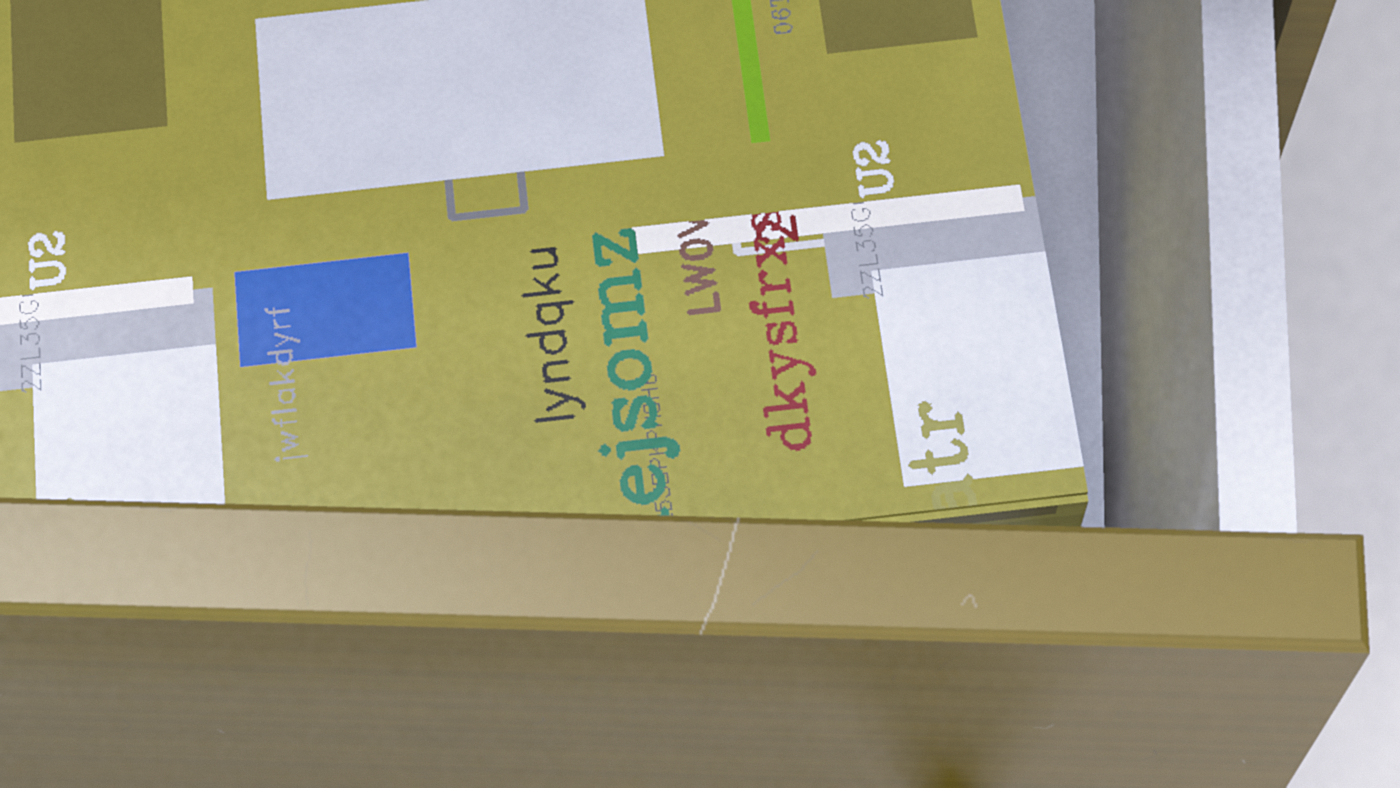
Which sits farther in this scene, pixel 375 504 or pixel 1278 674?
pixel 375 504

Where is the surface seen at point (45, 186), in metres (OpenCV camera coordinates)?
(-0.094, -0.030, 0.427)

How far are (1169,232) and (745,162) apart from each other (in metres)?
0.085

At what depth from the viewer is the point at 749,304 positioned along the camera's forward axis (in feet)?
1.372

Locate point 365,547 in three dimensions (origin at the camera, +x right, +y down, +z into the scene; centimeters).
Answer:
(-3.2, 1.5, 28.7)

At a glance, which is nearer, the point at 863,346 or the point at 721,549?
the point at 721,549

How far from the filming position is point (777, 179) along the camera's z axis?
1.397 feet

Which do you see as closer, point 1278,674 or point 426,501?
point 1278,674

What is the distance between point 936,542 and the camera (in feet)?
0.939

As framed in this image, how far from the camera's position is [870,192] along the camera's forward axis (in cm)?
42.5

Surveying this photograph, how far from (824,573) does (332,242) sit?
15.7 centimetres

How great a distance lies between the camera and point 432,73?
17.06 inches

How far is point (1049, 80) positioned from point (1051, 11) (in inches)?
0.47

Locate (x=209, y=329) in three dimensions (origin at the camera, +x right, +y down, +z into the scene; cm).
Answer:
(-6.9, -0.9, 41.8)

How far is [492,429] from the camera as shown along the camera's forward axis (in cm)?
41.2

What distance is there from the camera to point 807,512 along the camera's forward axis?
406mm

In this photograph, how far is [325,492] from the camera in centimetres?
40.8

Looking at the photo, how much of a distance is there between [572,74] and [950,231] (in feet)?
0.197

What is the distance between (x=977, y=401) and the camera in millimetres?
412

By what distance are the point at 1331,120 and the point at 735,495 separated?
0.119 metres

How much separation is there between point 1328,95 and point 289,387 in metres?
0.167
